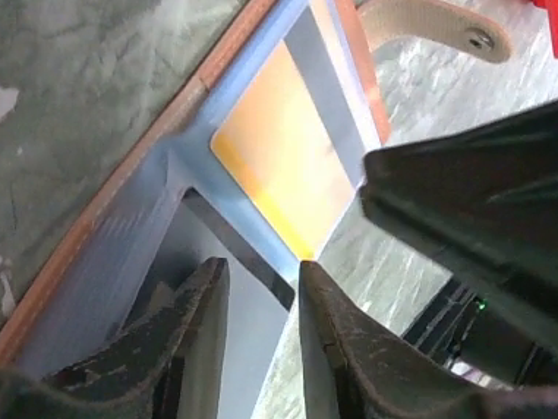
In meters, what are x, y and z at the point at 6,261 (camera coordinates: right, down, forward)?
(-0.058, 0.011, 0.120)

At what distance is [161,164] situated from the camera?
5.26 inches

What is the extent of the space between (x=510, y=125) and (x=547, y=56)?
30.8 centimetres

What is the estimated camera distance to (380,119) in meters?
0.23

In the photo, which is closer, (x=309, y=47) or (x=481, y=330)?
(x=309, y=47)

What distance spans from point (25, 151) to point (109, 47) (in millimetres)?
28

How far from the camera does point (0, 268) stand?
119mm

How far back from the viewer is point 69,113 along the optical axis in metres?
0.12

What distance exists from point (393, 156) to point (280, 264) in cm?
5.1

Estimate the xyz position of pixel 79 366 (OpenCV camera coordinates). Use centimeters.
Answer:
(-2.7, 2.2, 7.8)

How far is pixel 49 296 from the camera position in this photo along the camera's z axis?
12.8 cm

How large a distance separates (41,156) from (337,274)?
0.17 meters

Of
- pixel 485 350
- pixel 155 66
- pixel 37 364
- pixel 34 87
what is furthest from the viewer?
pixel 485 350

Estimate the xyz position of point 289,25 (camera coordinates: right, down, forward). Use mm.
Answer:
(3, -48, 149)

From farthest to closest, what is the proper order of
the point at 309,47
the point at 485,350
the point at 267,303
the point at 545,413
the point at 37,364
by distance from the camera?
the point at 485,350, the point at 267,303, the point at 309,47, the point at 37,364, the point at 545,413

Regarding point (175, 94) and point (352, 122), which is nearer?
point (175, 94)

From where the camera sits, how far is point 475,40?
0.18 m

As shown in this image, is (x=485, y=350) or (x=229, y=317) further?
(x=485, y=350)

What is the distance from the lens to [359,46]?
189 mm

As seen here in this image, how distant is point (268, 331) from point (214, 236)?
55 millimetres

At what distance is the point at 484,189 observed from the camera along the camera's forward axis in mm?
160

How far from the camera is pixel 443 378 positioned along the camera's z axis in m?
0.08

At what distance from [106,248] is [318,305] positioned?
5.0cm
